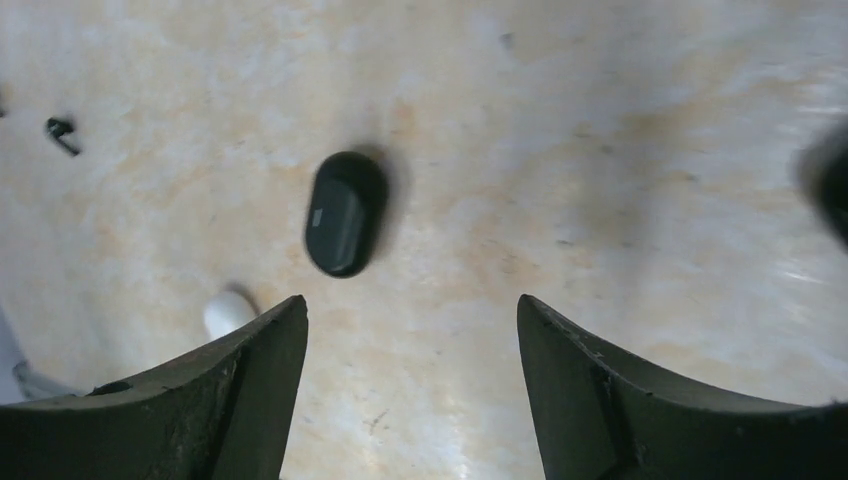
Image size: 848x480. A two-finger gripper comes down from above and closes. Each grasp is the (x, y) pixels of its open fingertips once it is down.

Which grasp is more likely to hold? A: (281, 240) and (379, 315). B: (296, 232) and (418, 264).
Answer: B

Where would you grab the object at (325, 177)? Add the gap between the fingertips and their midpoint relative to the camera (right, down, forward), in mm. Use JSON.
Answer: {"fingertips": [[296, 197], [420, 241]], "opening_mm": 79, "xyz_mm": [-36, -13, 222]}

